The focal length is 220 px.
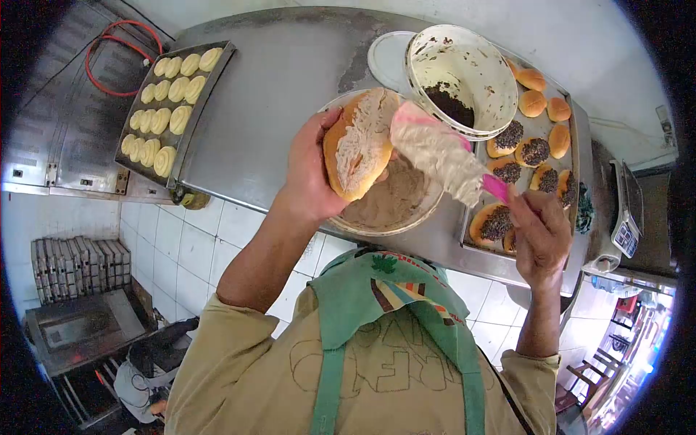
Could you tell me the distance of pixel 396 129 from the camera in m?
0.19

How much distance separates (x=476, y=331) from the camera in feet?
4.11

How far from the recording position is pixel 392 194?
16.00 inches

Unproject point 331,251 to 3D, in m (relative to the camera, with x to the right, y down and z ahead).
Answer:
(-0.073, 0.243, 1.400)

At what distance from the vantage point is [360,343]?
8.39 inches

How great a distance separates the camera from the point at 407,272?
13.28 inches

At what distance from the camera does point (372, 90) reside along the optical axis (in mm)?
220

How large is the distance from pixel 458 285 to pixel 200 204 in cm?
186.7

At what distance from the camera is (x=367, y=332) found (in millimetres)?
230

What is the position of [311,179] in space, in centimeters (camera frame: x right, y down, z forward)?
(-3.3, -3.6, 23.0)

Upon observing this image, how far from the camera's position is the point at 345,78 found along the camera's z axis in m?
0.47

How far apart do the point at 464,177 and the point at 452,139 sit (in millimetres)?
39

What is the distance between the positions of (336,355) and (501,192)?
23.3 cm

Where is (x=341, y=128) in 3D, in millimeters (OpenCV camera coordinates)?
(-2, -86, 213)

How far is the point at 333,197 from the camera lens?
245 millimetres
